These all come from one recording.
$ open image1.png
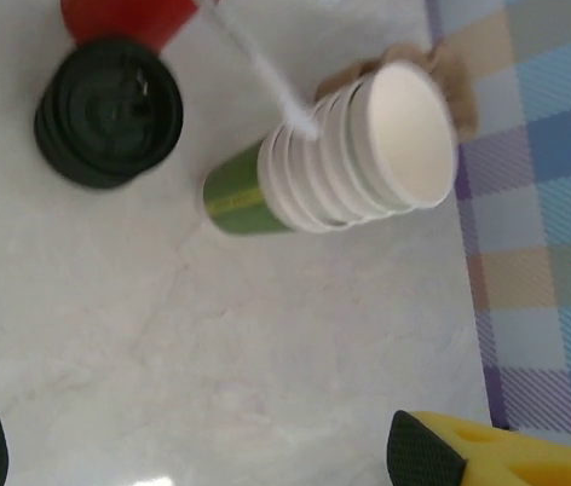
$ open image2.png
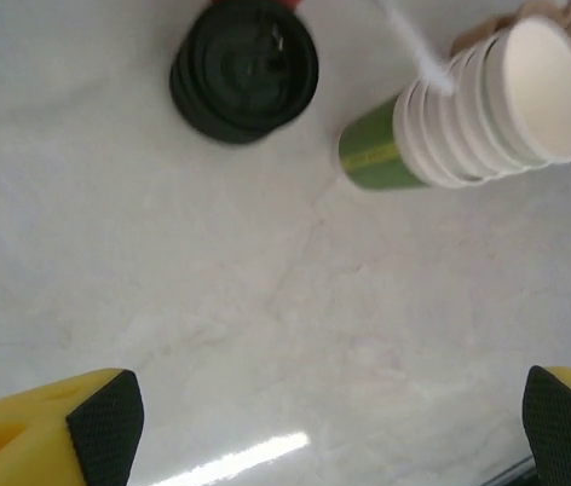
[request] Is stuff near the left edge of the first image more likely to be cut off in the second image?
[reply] no
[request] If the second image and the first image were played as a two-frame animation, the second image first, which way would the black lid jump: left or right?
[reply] left
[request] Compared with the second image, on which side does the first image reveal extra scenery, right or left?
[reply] right
